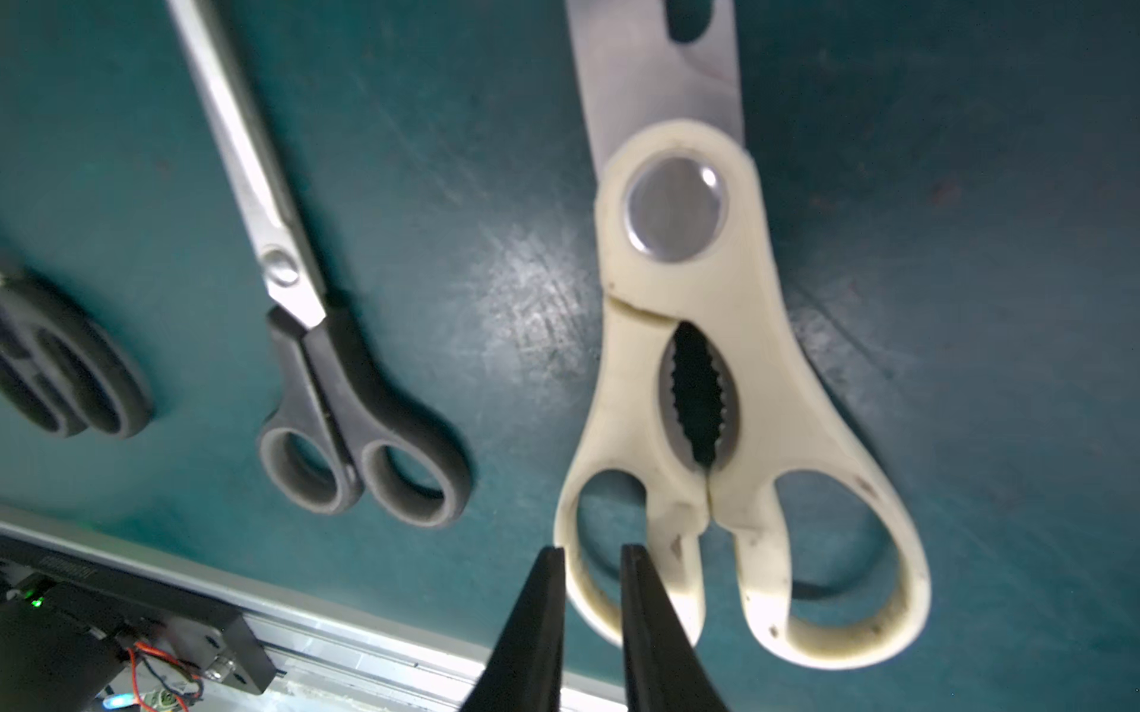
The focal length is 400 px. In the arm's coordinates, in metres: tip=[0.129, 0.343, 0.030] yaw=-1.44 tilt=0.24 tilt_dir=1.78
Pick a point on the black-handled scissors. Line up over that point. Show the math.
Black-handled scissors: at (342, 409)
Going straight down, the gripper lands at: (610, 514)
Gap right in the picture ≈ -0.068 m
Gap up in the picture ≈ 0.029 m
Picture right, in the arm's axes = (cos(yaw), sin(yaw)) = (cos(-1.44), sin(-1.44)) = (0.130, -0.991)
Picture up, in the arm's axes = (-sin(yaw), cos(yaw)) = (0.991, 0.130)
Move = gap right × picture right + gap up × picture up = -0.068 × (0.130, -0.991) + 0.029 × (0.991, 0.130) = (0.020, 0.071) m
Target = tip + move = (0.129, 0.343) + (0.020, 0.071) = (0.149, 0.414) m
Distance to move = √(0.020² + 0.071²) = 0.074 m
Already lined up (within 0.02 m)? 0.074 ≥ 0.02, so no
